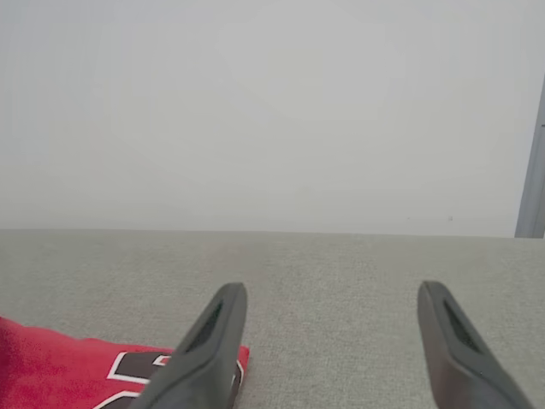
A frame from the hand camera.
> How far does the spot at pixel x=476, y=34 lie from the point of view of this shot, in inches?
Maybe 21.8 inches.
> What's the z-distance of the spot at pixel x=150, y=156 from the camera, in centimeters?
The depth is 70.8 centimeters.
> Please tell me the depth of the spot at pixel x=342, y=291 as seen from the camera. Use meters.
The depth is 0.370 meters.
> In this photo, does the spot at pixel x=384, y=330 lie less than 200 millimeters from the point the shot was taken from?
No
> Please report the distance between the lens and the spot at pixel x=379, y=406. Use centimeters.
About 25.3 centimeters.
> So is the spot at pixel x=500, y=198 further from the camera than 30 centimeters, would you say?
Yes
